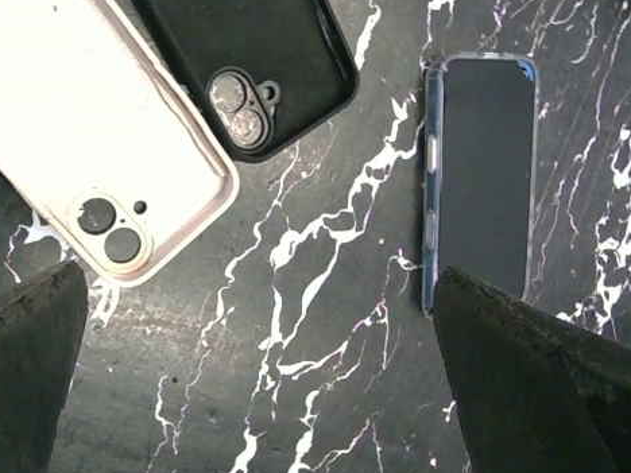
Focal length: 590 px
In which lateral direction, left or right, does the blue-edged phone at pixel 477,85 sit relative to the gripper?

right

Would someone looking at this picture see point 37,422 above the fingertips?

no

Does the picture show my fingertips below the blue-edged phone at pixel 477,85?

yes

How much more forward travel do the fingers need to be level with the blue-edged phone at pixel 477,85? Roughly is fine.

7 in

